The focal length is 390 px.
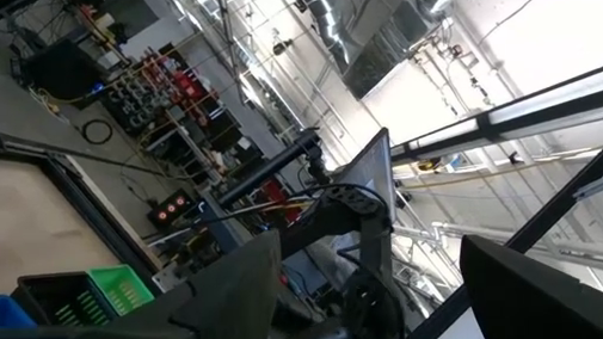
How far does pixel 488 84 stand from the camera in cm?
289.7

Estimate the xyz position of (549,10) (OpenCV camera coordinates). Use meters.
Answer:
(1.471, -0.948, 2.178)

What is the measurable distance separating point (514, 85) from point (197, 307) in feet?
10.31

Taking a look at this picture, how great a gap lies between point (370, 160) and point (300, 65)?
4301 millimetres

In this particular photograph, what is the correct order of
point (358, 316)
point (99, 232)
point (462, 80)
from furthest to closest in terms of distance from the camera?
1. point (462, 80)
2. point (99, 232)
3. point (358, 316)

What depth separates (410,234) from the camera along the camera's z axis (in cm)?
504.1

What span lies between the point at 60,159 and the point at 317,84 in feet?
15.55

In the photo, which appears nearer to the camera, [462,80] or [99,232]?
[99,232]

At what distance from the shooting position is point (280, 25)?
5.16 metres

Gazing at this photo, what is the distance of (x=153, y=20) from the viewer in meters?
4.87

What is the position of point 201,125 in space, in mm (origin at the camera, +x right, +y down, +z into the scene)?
(-1226, -534, 4918)

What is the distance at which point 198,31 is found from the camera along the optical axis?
16.594ft

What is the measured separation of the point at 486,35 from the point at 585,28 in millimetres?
754

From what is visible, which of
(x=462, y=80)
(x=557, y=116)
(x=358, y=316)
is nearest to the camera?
(x=358, y=316)

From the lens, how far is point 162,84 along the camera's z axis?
188.83 inches

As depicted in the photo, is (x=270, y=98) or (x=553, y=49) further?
(x=270, y=98)

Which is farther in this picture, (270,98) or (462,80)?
(270,98)

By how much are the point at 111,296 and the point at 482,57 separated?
3.00 meters

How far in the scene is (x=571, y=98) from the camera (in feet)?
5.60

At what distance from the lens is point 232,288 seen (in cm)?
7.2

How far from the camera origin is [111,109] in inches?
182.66

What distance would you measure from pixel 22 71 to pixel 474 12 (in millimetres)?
3663

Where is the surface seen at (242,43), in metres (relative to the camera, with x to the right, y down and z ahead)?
(-0.749, -1.634, 5.156)
